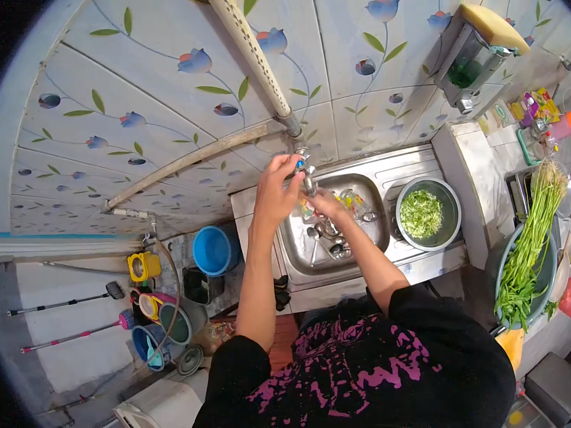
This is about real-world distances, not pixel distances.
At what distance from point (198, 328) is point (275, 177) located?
1751 millimetres

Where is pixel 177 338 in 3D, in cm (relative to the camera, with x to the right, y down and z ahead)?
(-87.0, 94.0, 135.4)

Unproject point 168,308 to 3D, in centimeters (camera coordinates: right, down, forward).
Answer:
(-89.0, 68.3, 135.5)

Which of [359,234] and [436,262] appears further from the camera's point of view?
[436,262]

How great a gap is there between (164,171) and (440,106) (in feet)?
2.345

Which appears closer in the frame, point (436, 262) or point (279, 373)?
point (279, 373)

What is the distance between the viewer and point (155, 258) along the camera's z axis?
1.702 m

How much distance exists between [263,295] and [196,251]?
3.643 ft

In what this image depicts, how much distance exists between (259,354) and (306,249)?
48.4cm

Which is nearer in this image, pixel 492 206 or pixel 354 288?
pixel 492 206

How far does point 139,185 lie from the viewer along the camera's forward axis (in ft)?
1.601

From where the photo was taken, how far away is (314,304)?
70.0cm

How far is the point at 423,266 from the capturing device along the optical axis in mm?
641

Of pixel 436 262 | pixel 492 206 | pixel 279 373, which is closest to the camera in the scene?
pixel 279 373

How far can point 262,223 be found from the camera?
0.380 m

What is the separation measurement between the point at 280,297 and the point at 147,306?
1580mm

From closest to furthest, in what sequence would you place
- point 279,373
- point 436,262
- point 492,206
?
point 279,373 < point 492,206 < point 436,262

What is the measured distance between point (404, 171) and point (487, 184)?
31.9 centimetres

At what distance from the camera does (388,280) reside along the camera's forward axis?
0.376m

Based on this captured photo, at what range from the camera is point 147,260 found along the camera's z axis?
1.599 meters

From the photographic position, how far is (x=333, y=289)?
0.721 metres

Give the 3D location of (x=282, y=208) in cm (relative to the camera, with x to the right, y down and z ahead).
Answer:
(-0.6, -1.0, 39.0)

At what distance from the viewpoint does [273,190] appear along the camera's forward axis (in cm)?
37.7
